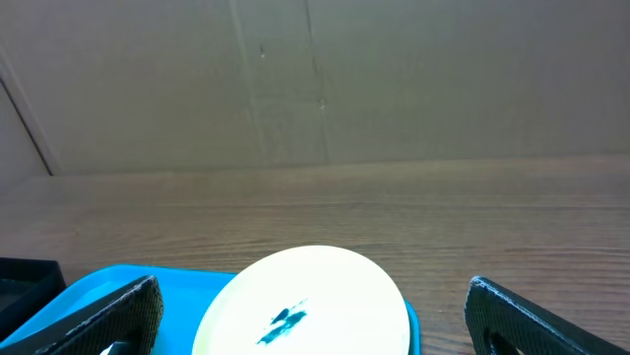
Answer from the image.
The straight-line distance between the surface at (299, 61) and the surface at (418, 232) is 370 millimetres.
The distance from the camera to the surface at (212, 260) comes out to 428 millimetres.
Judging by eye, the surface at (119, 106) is 746 millimetres from the camera.
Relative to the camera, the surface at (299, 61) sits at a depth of 589 millimetres.
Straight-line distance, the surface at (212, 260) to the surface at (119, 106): 528 millimetres.
